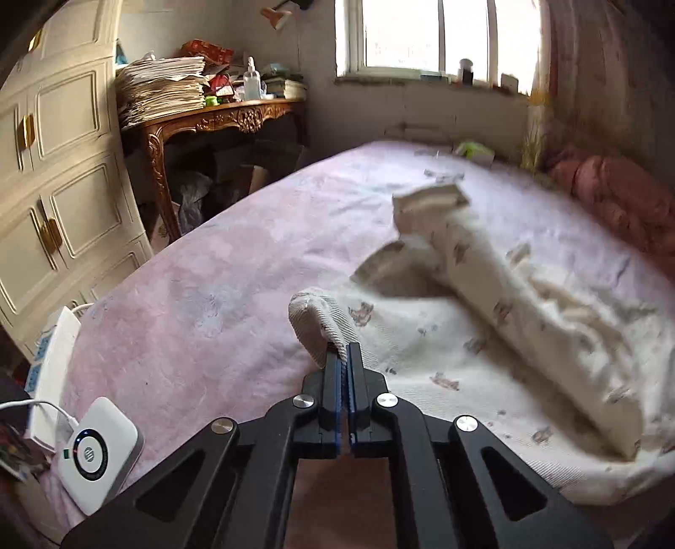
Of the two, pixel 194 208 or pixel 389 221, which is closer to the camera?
pixel 389 221

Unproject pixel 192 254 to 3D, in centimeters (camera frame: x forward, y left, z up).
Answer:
(30.9, 19.2, 3.8)

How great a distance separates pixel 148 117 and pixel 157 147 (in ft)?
0.377

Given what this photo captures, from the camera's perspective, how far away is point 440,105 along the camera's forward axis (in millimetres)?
901

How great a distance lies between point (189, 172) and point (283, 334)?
1112 mm

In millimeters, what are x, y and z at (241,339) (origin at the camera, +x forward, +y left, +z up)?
(204, 79, -47)

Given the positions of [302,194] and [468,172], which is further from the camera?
[468,172]

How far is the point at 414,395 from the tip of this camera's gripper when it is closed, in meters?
0.059

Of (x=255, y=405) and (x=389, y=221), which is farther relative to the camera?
(x=389, y=221)

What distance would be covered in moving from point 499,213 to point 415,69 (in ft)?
3.397

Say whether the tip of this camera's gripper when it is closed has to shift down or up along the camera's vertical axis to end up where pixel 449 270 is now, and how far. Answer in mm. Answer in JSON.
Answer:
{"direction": "up", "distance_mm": 46}

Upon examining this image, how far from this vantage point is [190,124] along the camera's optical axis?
2.043 ft

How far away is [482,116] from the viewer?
843 mm

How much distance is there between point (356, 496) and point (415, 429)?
0.092m

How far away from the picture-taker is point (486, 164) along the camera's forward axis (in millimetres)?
793

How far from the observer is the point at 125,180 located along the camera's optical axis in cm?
57.0

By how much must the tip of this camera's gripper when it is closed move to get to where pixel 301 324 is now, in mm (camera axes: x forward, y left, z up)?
(13, 19, 11)

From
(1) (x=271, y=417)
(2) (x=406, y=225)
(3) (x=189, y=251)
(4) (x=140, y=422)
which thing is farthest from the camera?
(3) (x=189, y=251)

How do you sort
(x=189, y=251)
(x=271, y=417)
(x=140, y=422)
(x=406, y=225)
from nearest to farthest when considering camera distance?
(x=271, y=417) → (x=140, y=422) → (x=406, y=225) → (x=189, y=251)

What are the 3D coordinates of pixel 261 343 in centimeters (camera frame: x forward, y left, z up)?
(20.1, 6.1, -4.9)

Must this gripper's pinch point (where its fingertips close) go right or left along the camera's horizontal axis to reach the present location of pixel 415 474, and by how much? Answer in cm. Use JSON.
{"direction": "right", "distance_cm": 1.9}

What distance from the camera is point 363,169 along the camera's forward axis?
621 millimetres

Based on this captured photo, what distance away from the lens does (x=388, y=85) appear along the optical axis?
3.064 ft

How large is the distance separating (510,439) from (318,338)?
0.151 metres

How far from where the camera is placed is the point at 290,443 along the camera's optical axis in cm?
6.0

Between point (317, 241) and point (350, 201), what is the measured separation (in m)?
0.148

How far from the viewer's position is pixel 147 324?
0.208 metres
